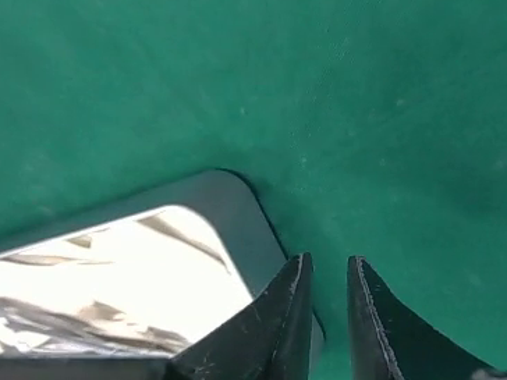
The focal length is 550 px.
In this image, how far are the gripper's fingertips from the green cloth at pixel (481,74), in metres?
0.069 m
